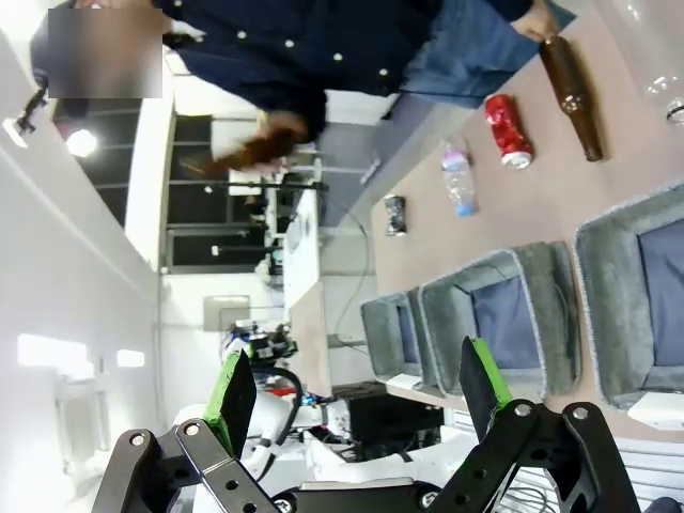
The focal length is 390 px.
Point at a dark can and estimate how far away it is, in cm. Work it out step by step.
Position in the image: (394, 213)
Endpoints: (394, 195), (396, 235)
Size in pixels = √((396 - 394)² + (235 - 195)²) = 40 px
Actual size ≈ 10.6 cm
Depth = focal length · actual size / size in pixels = 390 · 10.6 / 40 = 103.3 cm
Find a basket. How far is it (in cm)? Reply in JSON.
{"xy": [599, 310], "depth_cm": 38.1}
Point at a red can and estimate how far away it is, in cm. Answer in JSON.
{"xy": [508, 130], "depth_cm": 57.3}
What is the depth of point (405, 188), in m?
1.035
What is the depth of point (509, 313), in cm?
64.5
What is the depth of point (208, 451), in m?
0.088
